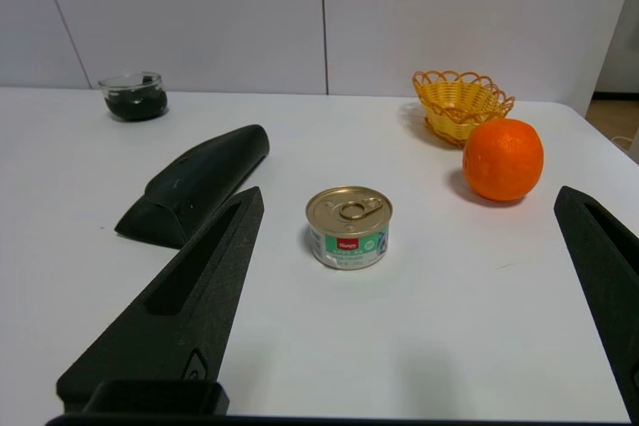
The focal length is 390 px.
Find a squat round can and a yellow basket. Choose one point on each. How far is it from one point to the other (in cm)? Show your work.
Squat round can: at (349, 210), depth ≈ 29.7 cm
Yellow basket: at (462, 98), depth ≈ 56.4 cm
Difference across the image ≈ 22.5 cm
Depth difference = 56.4 − 29.7 = 26.7 cm
Distance = √(difference across the image² + depth difference²) = √(22.5² + 26.7²) = 34.9 cm
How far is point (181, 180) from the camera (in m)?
0.32
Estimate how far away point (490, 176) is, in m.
0.34
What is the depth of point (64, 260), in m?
0.29
